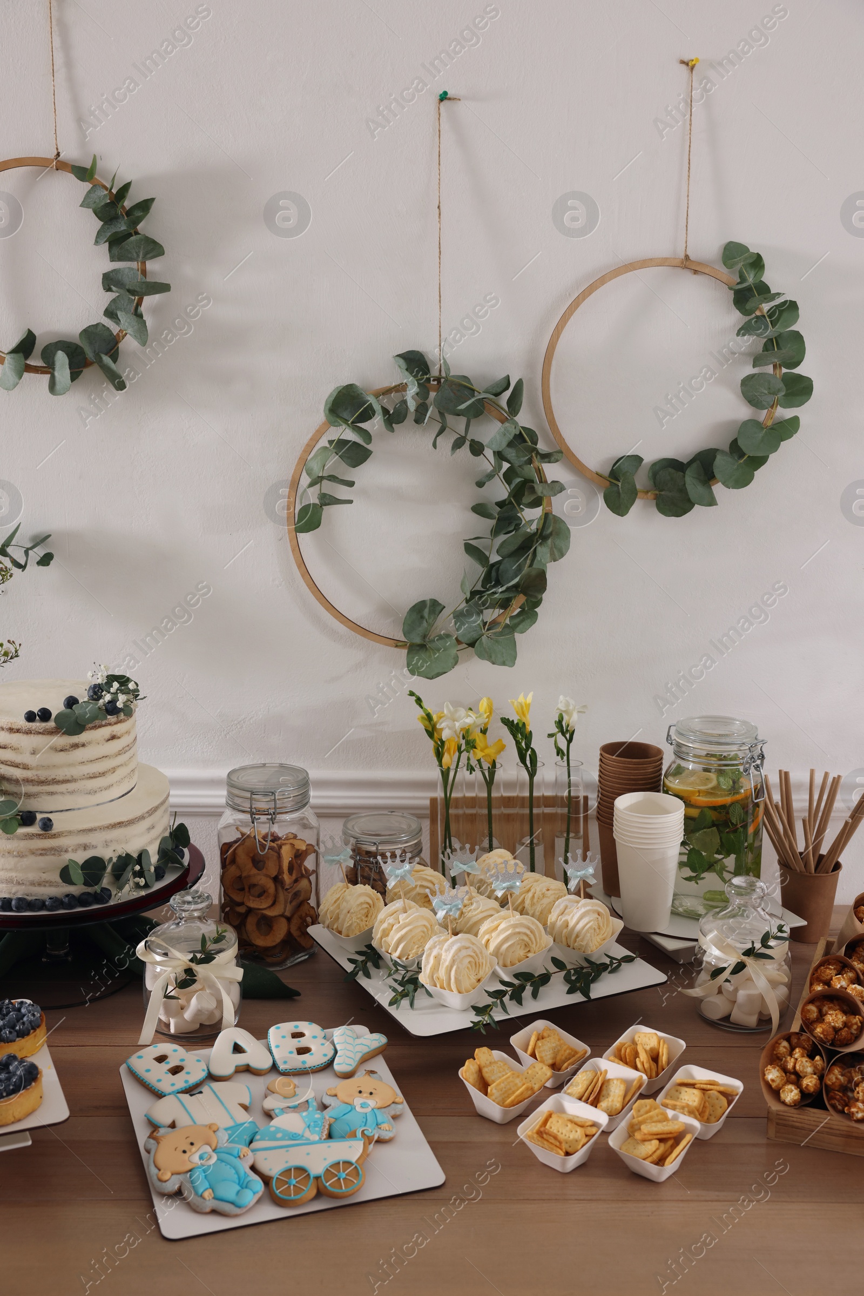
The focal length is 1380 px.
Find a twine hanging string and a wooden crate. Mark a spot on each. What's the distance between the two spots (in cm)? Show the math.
Twine hanging string: pixel (439, 102), depth ≈ 151.4 cm
Wooden crate: pixel (507, 824), depth ≈ 154.4 cm
Gap across the image ≈ 80.2 cm
Depth gap = 154.4 - 151.4 = 3.0 cm
Distance = √(gap across the image² + depth gap²) = √(80.2² + 3.0²) = 80.3 cm
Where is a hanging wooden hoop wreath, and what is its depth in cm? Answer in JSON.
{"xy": [293, 512], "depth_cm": 156.7}
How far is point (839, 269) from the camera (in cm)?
155.2
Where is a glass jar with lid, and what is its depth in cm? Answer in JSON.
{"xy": [268, 863], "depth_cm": 137.2}
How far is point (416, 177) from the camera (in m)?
1.53
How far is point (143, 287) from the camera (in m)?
1.50
